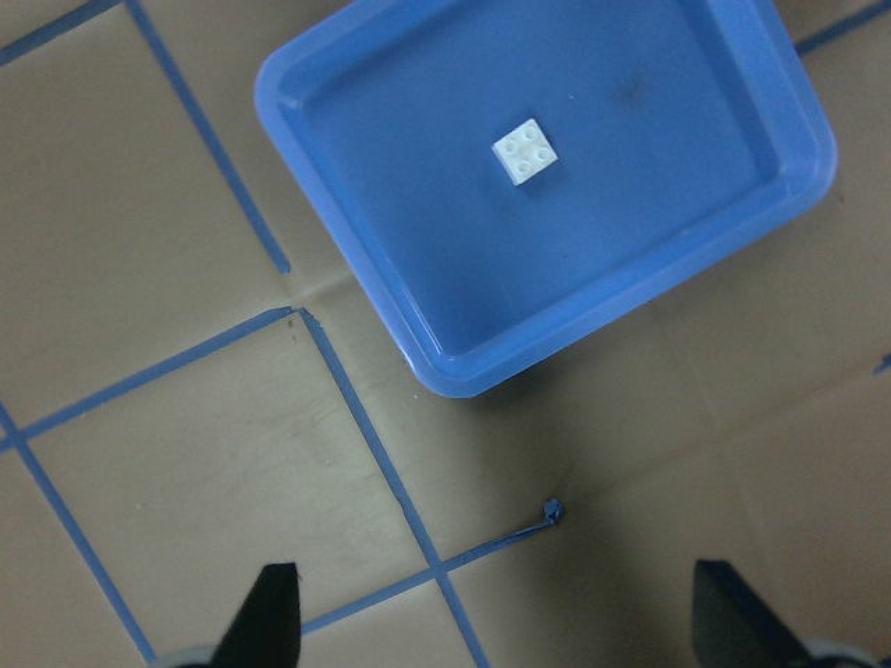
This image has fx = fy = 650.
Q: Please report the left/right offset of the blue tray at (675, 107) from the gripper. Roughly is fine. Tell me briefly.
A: Roughly 15 cm right.
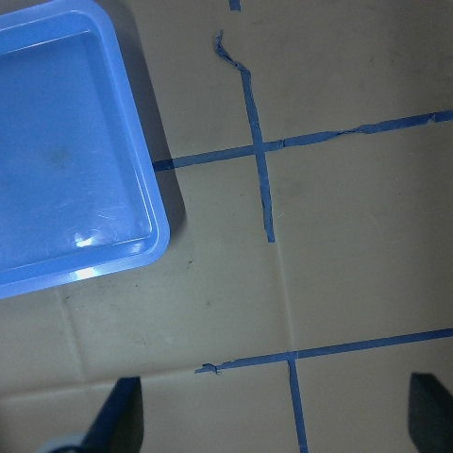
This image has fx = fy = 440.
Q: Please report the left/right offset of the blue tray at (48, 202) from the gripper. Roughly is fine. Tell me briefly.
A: Roughly 22 cm left.
